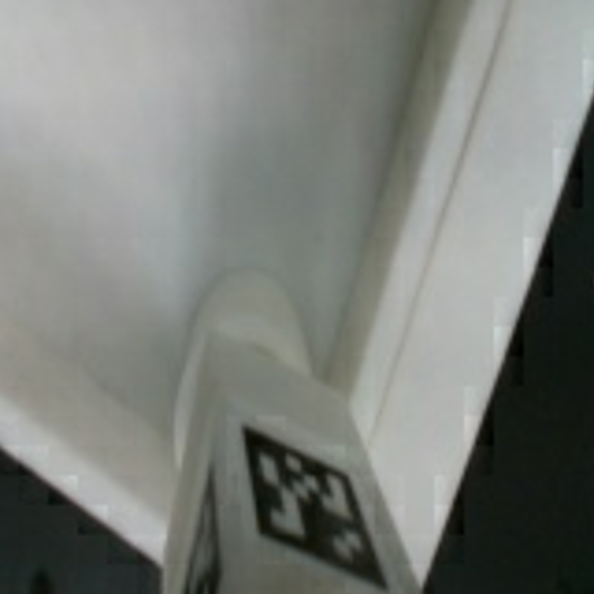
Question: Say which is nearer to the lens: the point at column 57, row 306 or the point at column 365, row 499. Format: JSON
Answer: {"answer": "point at column 365, row 499"}

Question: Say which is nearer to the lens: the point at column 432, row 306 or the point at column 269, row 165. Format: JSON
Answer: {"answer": "point at column 432, row 306"}

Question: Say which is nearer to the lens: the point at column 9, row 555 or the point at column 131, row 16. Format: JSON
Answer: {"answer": "point at column 131, row 16"}

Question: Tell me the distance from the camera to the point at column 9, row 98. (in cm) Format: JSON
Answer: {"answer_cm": 14.2}

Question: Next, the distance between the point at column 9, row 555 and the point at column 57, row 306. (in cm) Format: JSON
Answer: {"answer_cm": 4.6}

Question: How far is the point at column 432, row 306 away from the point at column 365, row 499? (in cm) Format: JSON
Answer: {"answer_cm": 3.8}

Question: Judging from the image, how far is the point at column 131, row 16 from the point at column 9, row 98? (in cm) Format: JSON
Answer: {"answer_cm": 3.3}

